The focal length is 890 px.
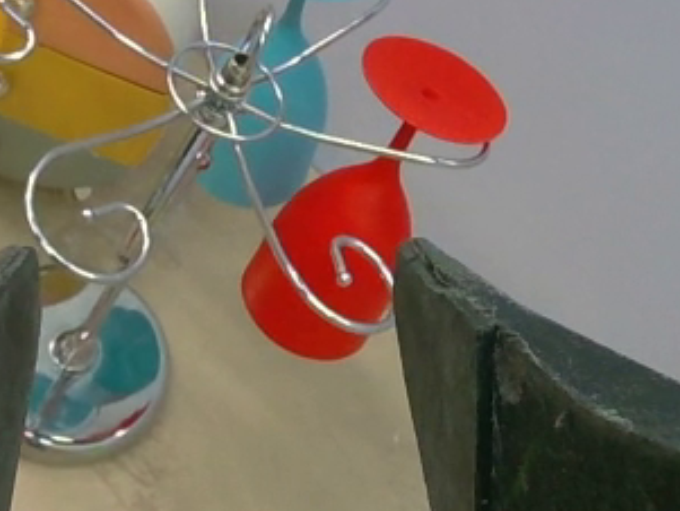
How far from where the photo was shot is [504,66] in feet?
2.30

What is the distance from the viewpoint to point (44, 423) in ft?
1.90

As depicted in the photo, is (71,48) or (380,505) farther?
(380,505)

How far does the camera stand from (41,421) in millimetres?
579

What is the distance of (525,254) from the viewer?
2.583 feet

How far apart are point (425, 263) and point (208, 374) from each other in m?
0.57

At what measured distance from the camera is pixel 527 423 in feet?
0.29

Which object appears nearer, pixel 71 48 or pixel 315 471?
pixel 71 48

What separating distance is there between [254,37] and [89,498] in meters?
0.37

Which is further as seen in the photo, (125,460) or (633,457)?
(125,460)

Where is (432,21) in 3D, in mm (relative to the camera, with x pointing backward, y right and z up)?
(-711, 73, 187)

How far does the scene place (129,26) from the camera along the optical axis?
51.7 centimetres

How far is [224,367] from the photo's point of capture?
2.269 feet

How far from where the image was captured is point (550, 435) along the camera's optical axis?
85mm

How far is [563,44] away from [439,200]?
0.19m

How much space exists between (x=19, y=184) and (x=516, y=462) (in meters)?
0.65

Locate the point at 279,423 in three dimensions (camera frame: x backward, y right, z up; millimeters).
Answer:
(-689, -48, -126)

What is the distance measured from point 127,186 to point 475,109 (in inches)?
15.21

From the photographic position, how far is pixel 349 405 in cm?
72.6

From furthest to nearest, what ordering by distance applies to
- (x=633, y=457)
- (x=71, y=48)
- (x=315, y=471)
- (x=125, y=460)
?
(x=315, y=471) → (x=125, y=460) → (x=71, y=48) → (x=633, y=457)

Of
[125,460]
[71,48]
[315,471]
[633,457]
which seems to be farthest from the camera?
[315,471]

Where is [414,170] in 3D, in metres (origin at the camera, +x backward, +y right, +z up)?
(-0.803, 0.064, 0.076)

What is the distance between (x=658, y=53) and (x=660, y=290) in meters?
0.20
